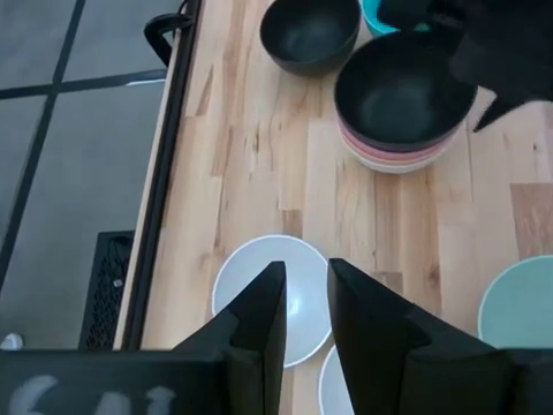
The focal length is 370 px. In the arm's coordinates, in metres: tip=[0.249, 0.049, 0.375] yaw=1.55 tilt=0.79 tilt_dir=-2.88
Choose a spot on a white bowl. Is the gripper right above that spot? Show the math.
White bowl: pixel (270, 248)
Spot straight below the gripper: (364, 347)
Offset right in the picture ~ -0.100 m
Offset up in the picture ~ 0.114 m
Picture right, in the arm's axes = (cos(yaw), sin(yaw)) = (cos(1.55), sin(1.55)) = (0.021, 1.000)
Picture up, in the arm's axes = (-sin(yaw), cos(yaw)) = (-1.000, 0.021)
Move = offset right * picture right + offset up * picture up = -0.100 * (0.021, 1.000) + 0.114 * (-1.000, 0.021) = (-0.116, -0.098) m
Goal = tip + move = (0.249, 0.049) + (-0.116, -0.098) = (0.133, -0.049) m
Length of the move = sqrt((-0.116)**2 + (-0.098)**2) = 0.152 m
Lined up (within 0.02 m)? 0.152 >= 0.02, so no
